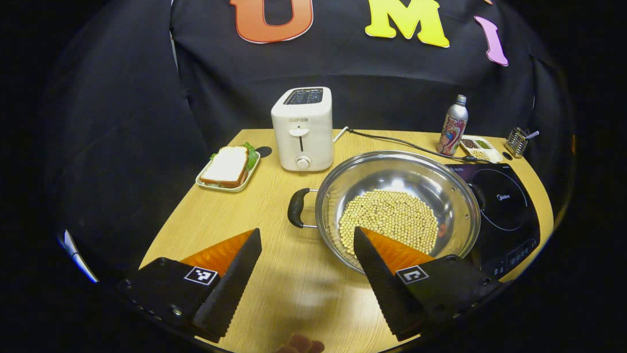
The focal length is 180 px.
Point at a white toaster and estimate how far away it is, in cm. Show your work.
Position in the image: (303, 107)
Edges: (274, 130), (331, 128)
Size in the image = √((331 − 274)² + (130 − 128)²) = 57 px
True size ≈ 10.8 cm
Distance = focal length × true size ÷ size in the image = 180 × 10.8 ÷ 57 = 34.1 cm
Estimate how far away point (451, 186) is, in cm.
26.0
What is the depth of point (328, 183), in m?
0.281
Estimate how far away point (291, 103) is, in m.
0.364
